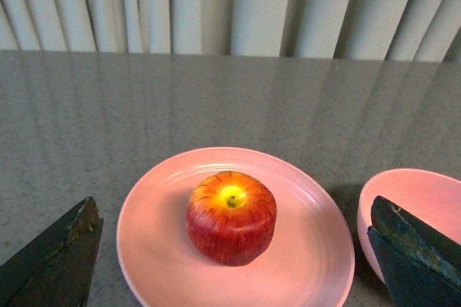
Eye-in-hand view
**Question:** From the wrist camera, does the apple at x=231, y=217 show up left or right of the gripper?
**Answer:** right

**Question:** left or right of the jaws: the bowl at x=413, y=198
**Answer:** right

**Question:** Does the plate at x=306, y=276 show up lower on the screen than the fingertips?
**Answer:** yes

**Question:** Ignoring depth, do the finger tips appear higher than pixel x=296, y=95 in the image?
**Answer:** no

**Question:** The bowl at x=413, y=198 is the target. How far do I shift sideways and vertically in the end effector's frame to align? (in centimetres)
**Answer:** 19.1 centimetres to the right, 13.5 centimetres down

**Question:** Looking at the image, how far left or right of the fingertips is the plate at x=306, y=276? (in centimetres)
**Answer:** 7.7 centimetres to the right

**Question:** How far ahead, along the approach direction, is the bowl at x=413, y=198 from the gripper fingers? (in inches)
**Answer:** roughly 6.0 inches

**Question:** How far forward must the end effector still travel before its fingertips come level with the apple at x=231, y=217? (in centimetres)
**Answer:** roughly 9.2 centimetres

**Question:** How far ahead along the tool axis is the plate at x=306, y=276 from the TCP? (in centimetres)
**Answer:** roughly 9.1 centimetres

